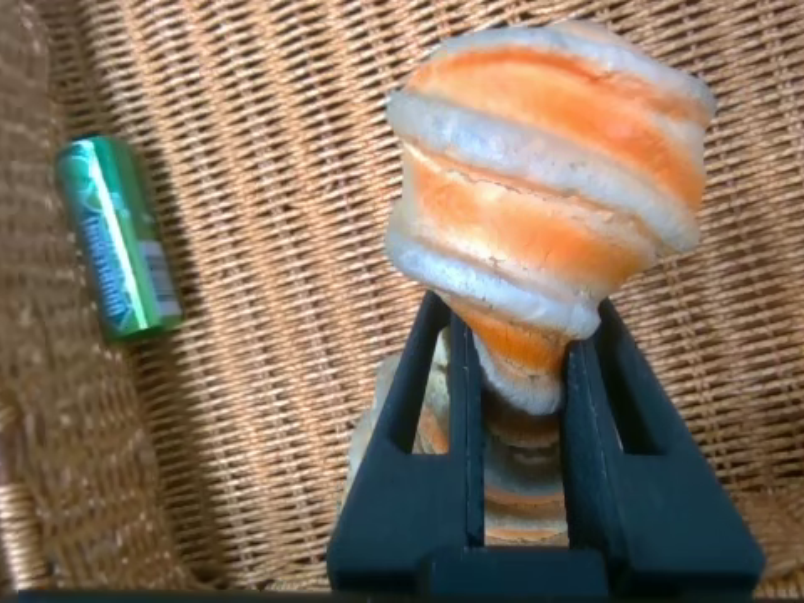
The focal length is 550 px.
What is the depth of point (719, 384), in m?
0.210
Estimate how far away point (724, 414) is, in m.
0.209
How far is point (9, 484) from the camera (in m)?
0.184
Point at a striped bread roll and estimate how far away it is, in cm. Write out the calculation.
Location: (546, 123)
Edge pixels: (439, 292), (640, 55)
Span in pixels = √((640 - 439)² + (292 - 55)²) = 311 px
True span ≈ 4.7 cm
Depth = focal length × true span / span in pixels = 550 × 4.7 / 311 = 8.3 cm
